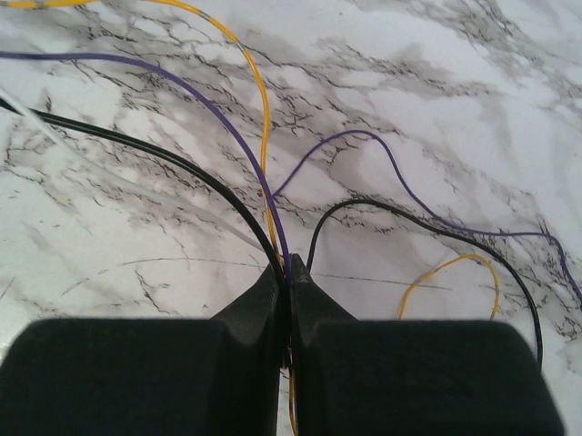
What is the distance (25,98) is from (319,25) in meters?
0.182

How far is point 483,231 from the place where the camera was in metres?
0.222

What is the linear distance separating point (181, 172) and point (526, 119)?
0.763 feet

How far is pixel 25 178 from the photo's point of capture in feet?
0.624

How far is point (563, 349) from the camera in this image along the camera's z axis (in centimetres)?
21.4

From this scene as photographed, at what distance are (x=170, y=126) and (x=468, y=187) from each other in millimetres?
188

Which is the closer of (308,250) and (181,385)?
(181,385)

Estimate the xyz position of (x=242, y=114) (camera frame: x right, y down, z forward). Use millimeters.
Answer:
(-30, -63, 215)

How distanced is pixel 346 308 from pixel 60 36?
0.755 ft

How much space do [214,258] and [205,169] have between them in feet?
0.169

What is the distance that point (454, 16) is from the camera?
9.94 inches

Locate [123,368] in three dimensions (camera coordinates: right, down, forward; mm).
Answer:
(-15, 13, 31)

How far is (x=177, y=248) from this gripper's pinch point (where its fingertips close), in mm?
73

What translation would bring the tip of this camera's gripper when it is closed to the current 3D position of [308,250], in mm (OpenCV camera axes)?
(15, -1, 55)

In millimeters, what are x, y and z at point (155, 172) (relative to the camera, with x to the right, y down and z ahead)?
(-78, -27, 201)

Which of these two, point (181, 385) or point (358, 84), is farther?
point (358, 84)

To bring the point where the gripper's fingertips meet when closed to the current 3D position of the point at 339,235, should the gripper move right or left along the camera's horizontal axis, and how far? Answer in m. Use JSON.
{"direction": "right", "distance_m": 0.033}

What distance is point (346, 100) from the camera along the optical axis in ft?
0.744

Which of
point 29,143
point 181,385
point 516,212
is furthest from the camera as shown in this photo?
point 516,212

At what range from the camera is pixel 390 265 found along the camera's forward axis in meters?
0.209

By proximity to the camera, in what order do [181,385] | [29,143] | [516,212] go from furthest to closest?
1. [516,212]
2. [29,143]
3. [181,385]

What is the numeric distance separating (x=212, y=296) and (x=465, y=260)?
0.151 meters

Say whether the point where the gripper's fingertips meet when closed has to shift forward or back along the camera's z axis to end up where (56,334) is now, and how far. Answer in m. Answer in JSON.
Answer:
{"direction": "back", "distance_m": 0.116}

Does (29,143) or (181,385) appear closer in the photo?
(181,385)

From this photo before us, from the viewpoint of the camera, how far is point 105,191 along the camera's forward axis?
195mm

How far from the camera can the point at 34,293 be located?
0.180 meters

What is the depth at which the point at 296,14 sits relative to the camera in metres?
0.234
